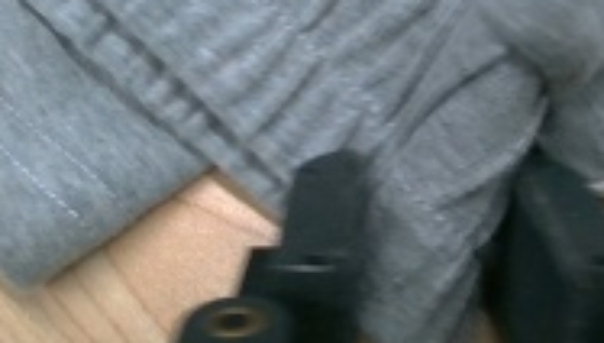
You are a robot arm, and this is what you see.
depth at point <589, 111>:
9 cm
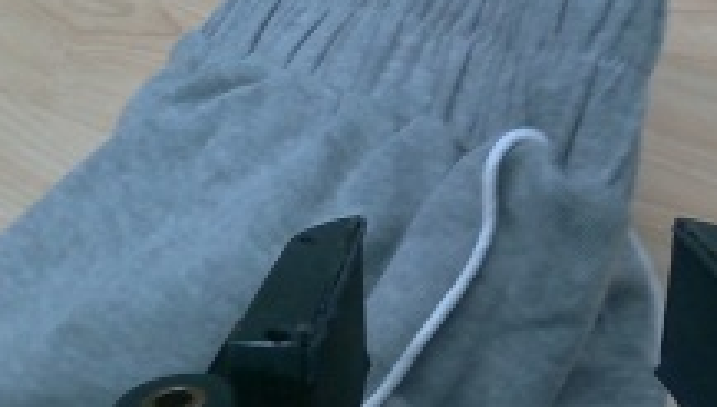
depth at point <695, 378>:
9 cm
